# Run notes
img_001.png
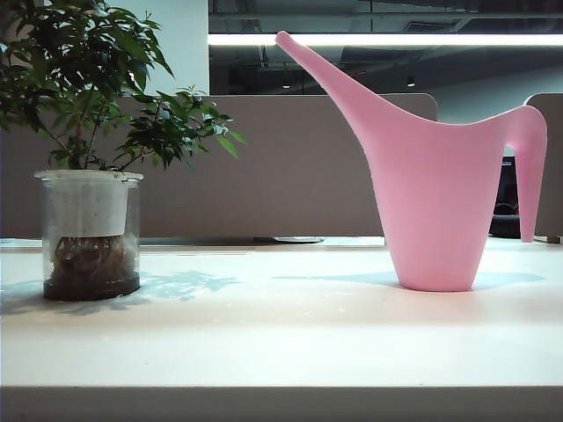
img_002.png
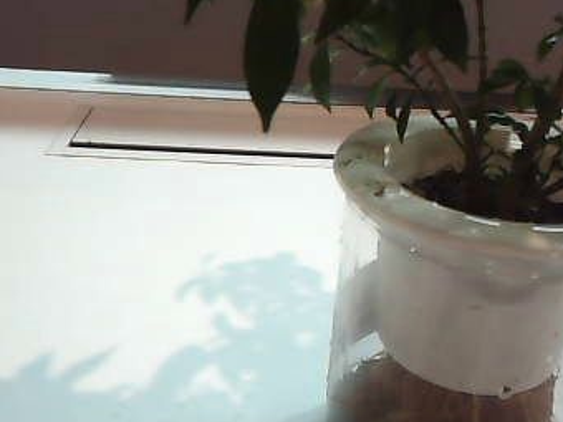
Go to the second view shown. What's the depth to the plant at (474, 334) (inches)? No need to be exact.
9 inches
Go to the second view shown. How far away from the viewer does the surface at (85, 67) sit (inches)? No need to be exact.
28 inches
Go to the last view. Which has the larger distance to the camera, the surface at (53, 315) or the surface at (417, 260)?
the surface at (53, 315)
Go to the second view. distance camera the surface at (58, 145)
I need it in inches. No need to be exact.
24 inches
